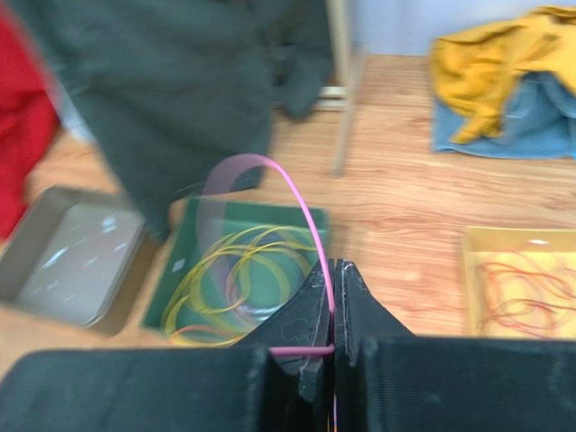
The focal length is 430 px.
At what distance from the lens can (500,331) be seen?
49.1cm

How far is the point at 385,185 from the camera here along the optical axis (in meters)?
0.622

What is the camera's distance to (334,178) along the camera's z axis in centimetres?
64.7

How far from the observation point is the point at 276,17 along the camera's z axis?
0.572m

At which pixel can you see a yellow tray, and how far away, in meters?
(553, 237), 0.487 meters

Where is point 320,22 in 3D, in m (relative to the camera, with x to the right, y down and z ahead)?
(0.049, -0.284, 0.631)

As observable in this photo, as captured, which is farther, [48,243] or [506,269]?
[48,243]

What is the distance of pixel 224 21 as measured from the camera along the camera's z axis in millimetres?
522

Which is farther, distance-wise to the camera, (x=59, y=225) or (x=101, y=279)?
(x=59, y=225)

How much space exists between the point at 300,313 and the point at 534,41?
53.2cm

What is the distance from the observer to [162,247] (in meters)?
0.647

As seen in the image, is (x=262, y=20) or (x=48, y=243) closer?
(x=262, y=20)

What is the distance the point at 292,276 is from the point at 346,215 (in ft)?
0.381

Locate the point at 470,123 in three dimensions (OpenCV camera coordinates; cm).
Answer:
(26.0, -13.2, 59.0)

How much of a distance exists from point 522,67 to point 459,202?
0.622ft

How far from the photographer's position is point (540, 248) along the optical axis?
0.512m

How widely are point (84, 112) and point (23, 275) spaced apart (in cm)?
32.2

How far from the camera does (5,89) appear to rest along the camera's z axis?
733mm

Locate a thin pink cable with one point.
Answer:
(296,196)
